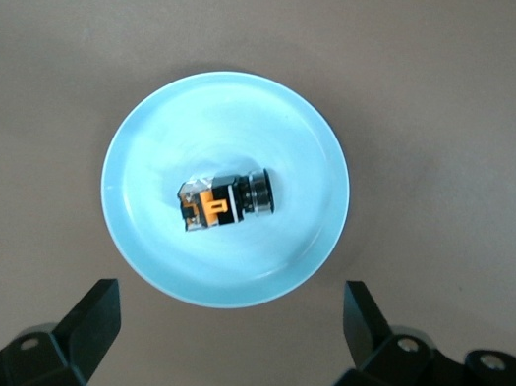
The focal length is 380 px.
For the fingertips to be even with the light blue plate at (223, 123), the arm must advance 133 mm.
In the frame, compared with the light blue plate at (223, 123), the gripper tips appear lower.
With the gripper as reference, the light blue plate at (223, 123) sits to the left.
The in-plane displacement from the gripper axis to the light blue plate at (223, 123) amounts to 14 mm to the left and 77 mm up.
